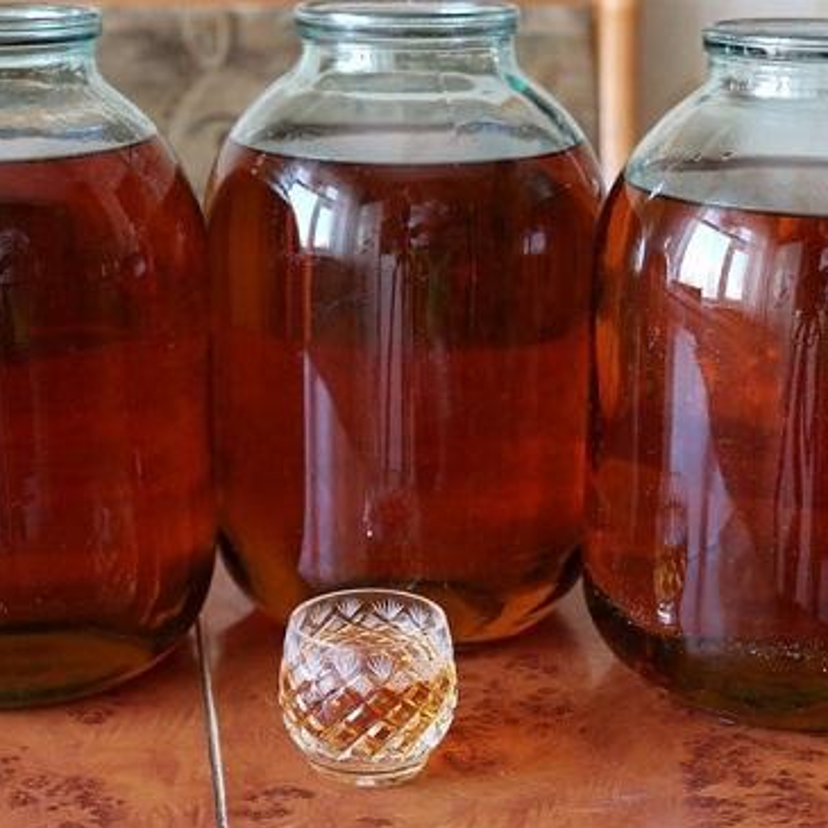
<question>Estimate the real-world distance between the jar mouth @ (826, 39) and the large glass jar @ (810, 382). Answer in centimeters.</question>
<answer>The distance is about 11.4 cm.</answer>
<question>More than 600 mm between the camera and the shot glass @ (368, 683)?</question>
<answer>yes</answer>
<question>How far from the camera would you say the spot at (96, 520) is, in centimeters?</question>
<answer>94.5 cm from the camera.</answer>
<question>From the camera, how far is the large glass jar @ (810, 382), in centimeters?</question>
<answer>About 90.7 cm from the camera.</answer>
